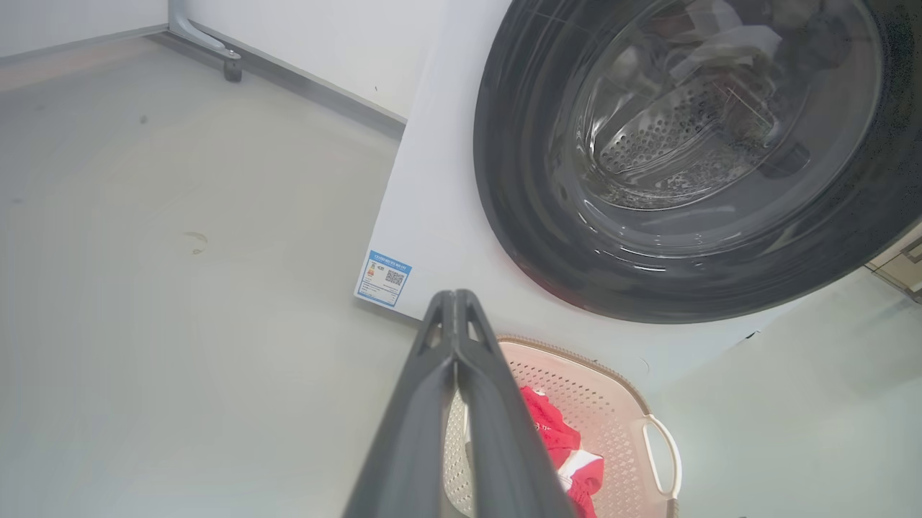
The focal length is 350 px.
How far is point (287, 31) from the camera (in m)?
0.98
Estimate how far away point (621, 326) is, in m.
0.56
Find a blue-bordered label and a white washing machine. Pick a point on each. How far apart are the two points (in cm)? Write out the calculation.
Blue-bordered label: at (385, 275), depth ≈ 56.2 cm
White washing machine: at (654, 175), depth ≈ 42.3 cm
Difference across the image ≈ 37.4 cm
Depth difference = 56.2 - 42.3 = 13.9 cm
Straight-line distance = sqrt(difference across the image^2 + depth difference^2) = sqrt(37.4^2 + 13.9^2) = 39.9 cm
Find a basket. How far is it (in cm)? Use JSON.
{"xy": [600, 403], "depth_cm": 56.7}
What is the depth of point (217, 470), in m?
0.39
